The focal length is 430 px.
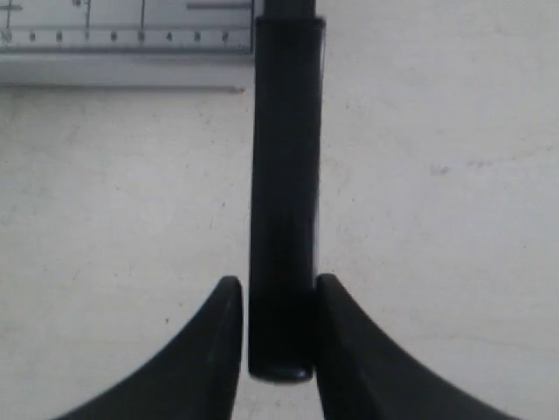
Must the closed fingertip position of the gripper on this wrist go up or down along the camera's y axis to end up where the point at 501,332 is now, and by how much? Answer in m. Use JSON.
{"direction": "down", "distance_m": 0.023}

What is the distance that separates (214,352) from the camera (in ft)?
0.261

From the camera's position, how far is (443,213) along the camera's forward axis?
17.6cm

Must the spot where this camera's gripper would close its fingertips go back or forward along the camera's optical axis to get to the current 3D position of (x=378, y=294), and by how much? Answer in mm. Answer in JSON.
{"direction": "forward", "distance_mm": 55}

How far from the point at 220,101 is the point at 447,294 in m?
0.124

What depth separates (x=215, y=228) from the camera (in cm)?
18.3

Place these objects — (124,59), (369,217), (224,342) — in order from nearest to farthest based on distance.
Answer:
(224,342), (124,59), (369,217)

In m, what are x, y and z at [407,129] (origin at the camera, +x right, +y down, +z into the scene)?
(0.054, -0.026, 0.181)

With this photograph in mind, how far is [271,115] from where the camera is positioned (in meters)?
0.110

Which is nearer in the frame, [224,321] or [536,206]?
[224,321]

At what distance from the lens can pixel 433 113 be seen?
18.1 cm

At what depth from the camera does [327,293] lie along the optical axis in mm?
104

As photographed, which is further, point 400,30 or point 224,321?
point 400,30

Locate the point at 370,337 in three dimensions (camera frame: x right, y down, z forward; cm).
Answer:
(1.8, 2.9, 8.5)

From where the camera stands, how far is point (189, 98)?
0.622ft

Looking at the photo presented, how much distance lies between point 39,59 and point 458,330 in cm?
18.9

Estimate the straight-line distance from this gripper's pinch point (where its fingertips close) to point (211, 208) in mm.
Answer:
74

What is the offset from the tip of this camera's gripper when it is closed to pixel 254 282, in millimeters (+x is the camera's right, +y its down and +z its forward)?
(-5, -9, -13)

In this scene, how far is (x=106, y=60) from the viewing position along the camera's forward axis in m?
0.156

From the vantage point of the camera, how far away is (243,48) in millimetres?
150

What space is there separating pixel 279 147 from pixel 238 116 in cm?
8.2

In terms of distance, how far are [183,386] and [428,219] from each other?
13.4cm

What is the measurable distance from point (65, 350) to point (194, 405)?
0.490 ft

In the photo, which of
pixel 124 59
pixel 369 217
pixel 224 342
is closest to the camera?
pixel 224 342

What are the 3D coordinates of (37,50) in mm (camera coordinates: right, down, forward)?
(-87, -51, 156)

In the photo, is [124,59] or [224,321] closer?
[224,321]

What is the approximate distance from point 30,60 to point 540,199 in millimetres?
202
